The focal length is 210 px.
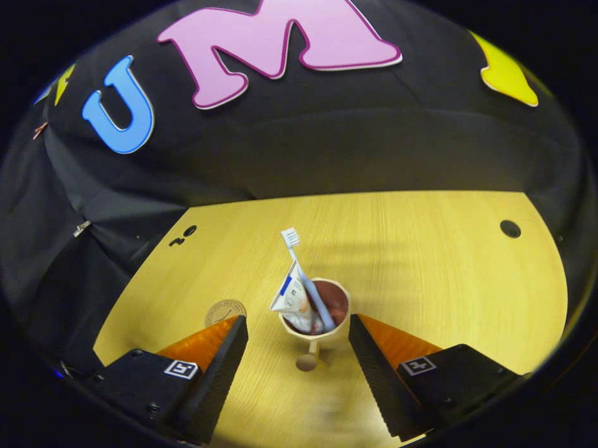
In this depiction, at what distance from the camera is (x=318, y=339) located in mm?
170

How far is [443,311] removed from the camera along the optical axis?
206mm

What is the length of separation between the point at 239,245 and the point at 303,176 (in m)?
0.235

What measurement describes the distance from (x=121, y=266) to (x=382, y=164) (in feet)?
3.691

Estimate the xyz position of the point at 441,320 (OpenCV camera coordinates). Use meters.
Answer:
(0.194, 0.145, 0.196)

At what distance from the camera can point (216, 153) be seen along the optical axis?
0.416 m

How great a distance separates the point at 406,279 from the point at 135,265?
106.8cm

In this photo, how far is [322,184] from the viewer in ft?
1.531

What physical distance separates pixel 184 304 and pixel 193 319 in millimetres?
59

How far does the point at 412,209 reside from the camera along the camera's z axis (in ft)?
1.238

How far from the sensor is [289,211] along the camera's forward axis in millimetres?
508

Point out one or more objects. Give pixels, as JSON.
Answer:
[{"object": "cup", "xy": [314, 325]}]

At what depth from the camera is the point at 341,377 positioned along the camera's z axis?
185mm

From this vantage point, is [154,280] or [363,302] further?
[154,280]

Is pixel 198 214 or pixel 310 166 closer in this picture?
pixel 310 166

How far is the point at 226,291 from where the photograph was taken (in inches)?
14.36

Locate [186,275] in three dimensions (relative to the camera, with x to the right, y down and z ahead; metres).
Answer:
(-0.278, 0.144, 0.438)

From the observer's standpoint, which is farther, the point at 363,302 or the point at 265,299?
the point at 265,299
